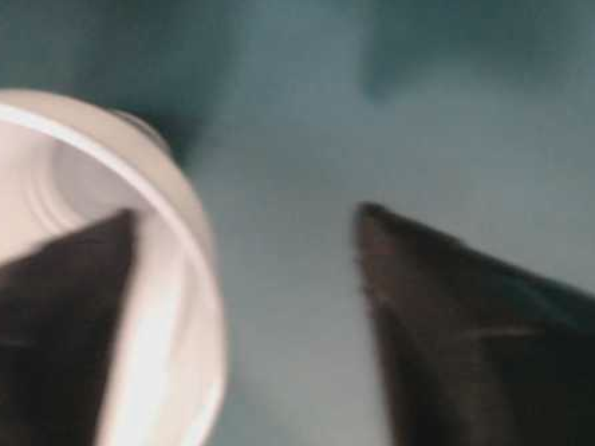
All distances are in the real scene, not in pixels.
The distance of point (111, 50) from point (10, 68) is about 2.6 centimetres.
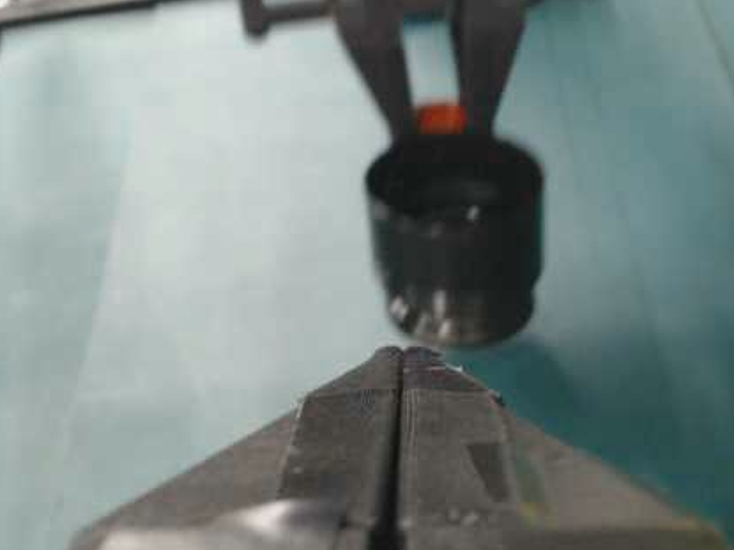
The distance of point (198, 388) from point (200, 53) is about 31.2 centimetres.
